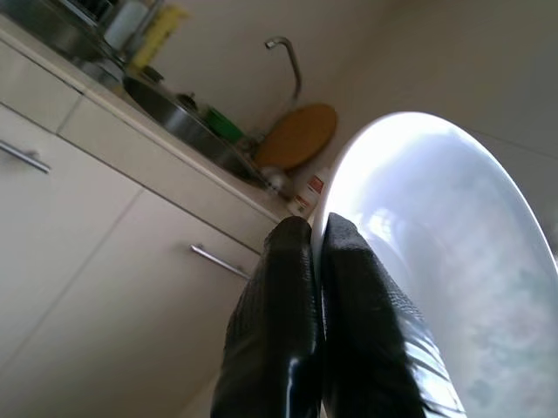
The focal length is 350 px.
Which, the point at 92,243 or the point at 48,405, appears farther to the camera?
the point at 48,405

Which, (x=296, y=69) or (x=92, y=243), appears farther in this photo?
(x=296, y=69)

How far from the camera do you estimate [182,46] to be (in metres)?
0.974

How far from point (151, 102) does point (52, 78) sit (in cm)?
46.5

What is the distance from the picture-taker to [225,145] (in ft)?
3.207

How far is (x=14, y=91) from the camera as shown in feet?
1.462

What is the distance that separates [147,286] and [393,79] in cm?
75.9

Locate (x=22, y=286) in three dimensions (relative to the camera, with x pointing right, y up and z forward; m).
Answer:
(-0.420, -0.133, 0.576)

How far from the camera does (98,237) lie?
1.878 feet

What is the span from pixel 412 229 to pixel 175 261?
544 millimetres

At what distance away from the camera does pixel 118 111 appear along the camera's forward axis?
0.494 meters

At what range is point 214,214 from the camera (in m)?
0.616

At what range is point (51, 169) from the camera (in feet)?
1.652

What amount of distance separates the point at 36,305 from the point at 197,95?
0.687 metres

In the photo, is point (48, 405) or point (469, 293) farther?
point (48, 405)

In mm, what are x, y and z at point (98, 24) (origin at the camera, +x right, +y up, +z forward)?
(-441, 440, 860)

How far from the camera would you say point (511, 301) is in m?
0.161

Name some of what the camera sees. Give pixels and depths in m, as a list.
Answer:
- bowl (435, 261): 0.164 m
